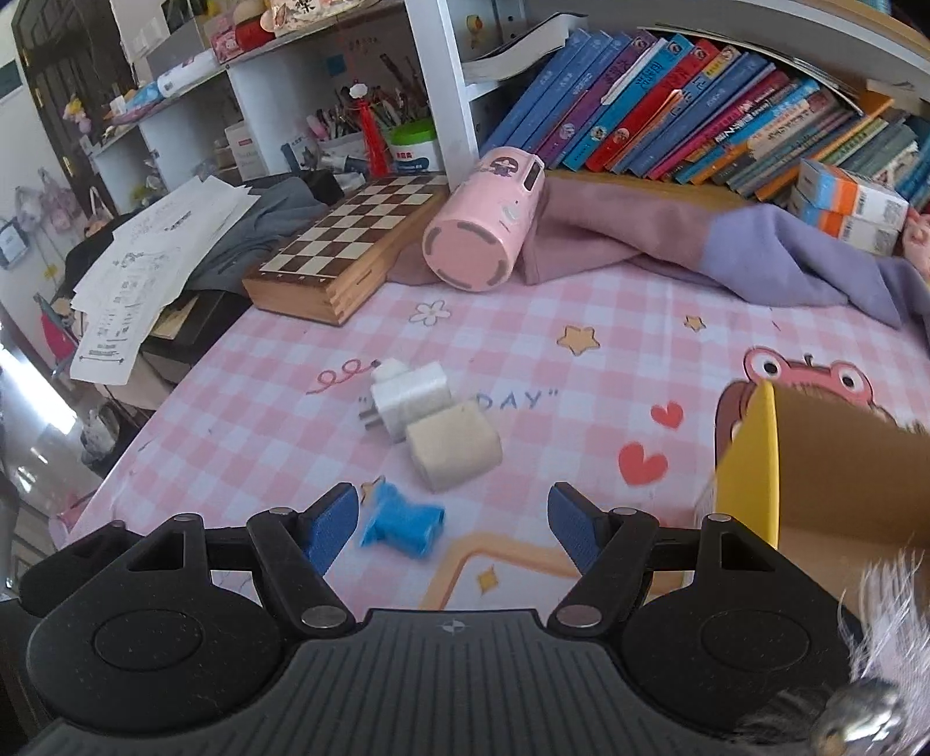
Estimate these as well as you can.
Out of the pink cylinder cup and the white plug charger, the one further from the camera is the pink cylinder cup.
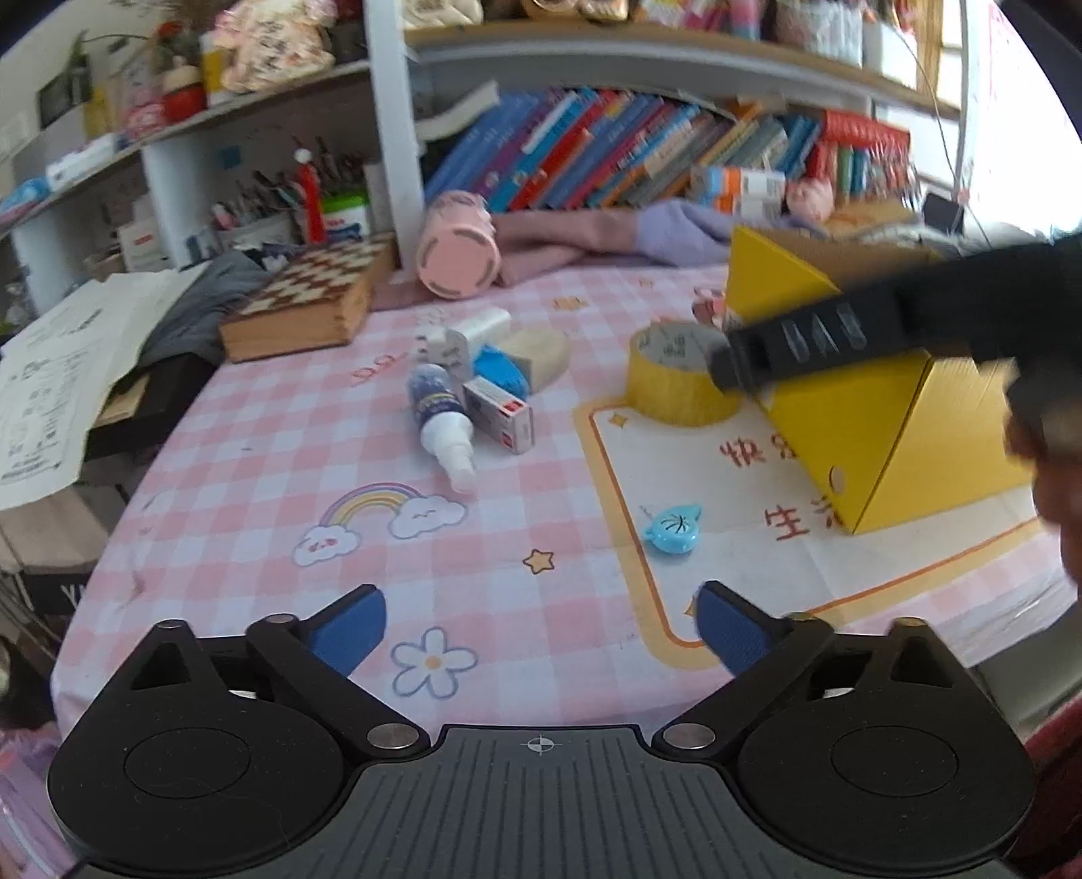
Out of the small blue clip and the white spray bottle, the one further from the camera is the white spray bottle.
